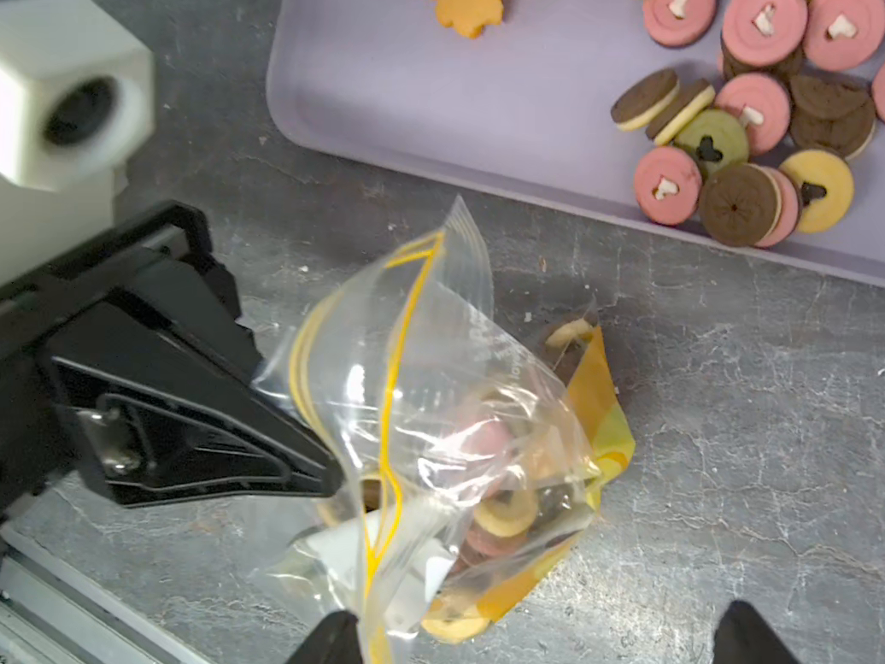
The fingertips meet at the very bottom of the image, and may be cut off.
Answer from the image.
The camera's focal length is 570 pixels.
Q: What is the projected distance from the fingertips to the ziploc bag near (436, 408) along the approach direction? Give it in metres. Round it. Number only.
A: 0.06
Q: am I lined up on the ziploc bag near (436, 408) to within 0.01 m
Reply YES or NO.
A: NO
